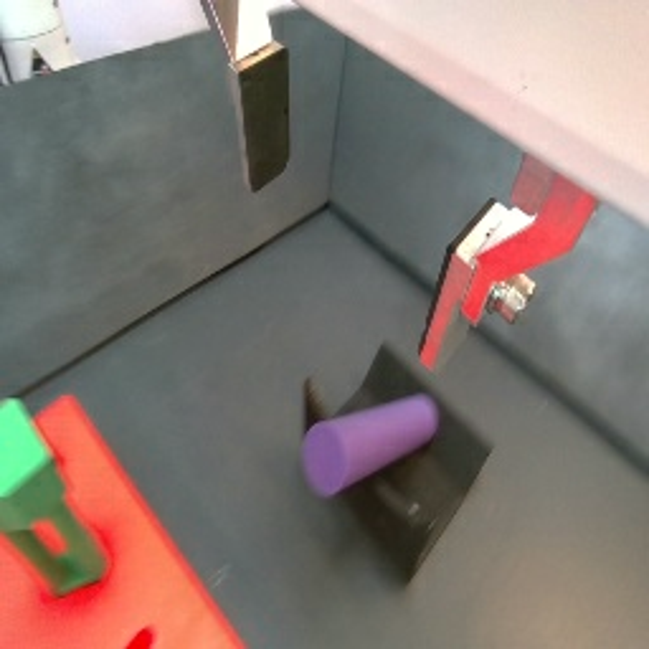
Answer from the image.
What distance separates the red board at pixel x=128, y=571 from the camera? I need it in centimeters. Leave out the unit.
25.2
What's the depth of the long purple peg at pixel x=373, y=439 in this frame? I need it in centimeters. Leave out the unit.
25.6
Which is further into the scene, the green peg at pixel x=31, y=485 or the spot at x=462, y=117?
spot at x=462, y=117
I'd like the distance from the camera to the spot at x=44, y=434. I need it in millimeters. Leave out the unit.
299
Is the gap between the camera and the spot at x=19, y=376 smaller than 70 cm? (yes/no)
Yes.
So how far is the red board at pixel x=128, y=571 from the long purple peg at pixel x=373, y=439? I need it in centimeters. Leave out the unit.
17.0
